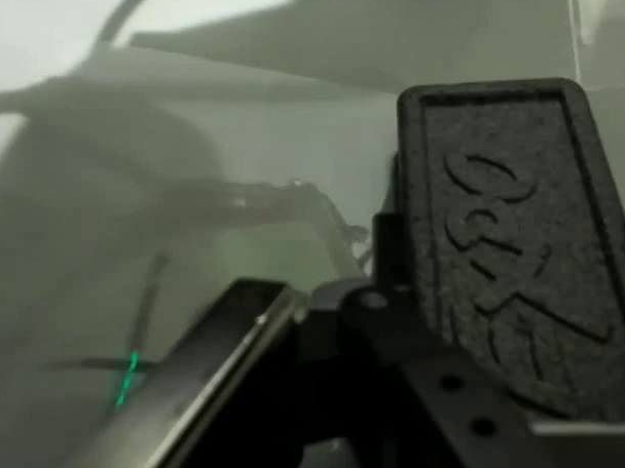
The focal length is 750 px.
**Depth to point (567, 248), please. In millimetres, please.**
The camera is separated from point (567, 248) by 155 millimetres.

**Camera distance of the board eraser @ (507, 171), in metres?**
From the viewpoint of this photo, the board eraser @ (507, 171) is 0.169 metres away.

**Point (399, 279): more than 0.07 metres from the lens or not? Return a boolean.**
True

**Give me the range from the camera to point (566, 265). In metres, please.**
In camera coordinates, point (566, 265) has a depth of 0.152 metres.

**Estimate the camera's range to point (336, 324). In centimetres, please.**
The range from the camera to point (336, 324) is 12.6 centimetres.

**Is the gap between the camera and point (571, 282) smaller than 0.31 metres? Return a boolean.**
True

